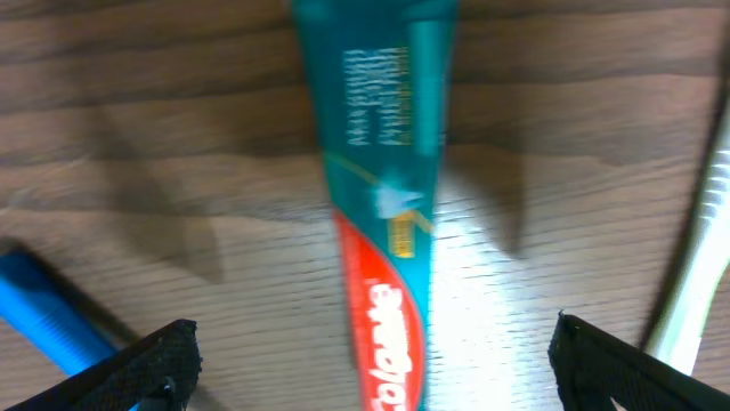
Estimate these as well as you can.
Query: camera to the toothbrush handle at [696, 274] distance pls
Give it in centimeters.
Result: 11.3 centimeters or so.
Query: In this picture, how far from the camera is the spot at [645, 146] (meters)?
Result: Estimated at 0.096 meters.
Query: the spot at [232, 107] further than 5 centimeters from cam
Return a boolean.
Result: True
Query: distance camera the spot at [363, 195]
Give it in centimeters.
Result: Around 8.3 centimeters.
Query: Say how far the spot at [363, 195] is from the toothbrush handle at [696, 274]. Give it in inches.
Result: That's roughly 4.3 inches.
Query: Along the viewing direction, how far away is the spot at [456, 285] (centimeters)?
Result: Approximately 11.3 centimeters.
